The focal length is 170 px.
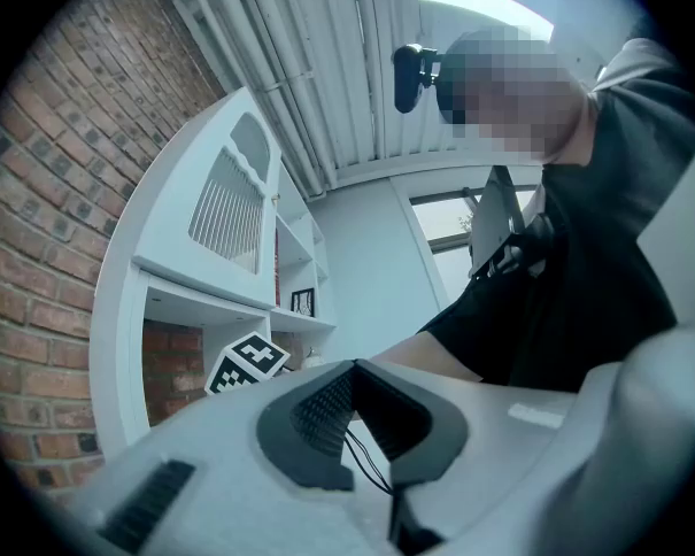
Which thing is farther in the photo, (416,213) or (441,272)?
(416,213)

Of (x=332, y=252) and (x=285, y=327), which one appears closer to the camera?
(x=285, y=327)

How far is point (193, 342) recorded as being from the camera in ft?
1.350

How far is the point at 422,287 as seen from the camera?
1332mm

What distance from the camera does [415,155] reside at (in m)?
1.668

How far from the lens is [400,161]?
166.8 cm

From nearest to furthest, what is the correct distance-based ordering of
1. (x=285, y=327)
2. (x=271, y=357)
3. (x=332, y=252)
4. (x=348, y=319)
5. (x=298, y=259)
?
(x=271, y=357) → (x=285, y=327) → (x=298, y=259) → (x=348, y=319) → (x=332, y=252)

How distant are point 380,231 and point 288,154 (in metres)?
1.025

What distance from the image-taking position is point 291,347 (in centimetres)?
100.7

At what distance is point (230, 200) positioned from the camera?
0.308m

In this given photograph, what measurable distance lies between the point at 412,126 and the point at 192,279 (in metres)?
2.130

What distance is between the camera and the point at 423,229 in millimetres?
1796

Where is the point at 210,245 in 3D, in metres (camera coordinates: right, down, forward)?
(-0.229, -0.055, 0.245)

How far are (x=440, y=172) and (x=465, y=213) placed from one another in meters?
0.573

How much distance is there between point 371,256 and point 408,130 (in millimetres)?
1399

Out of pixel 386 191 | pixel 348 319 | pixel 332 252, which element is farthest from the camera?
pixel 386 191

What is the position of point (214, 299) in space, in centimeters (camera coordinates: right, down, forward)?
(-21.7, 3.5, 24.2)

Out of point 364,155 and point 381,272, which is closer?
point 381,272

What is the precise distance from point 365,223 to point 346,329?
3.224 ft

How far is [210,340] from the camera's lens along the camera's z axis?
0.381 m

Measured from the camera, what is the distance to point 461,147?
159.4 cm

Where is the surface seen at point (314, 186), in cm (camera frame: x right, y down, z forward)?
(-31.1, -85.3, 149.4)

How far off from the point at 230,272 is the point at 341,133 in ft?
5.912
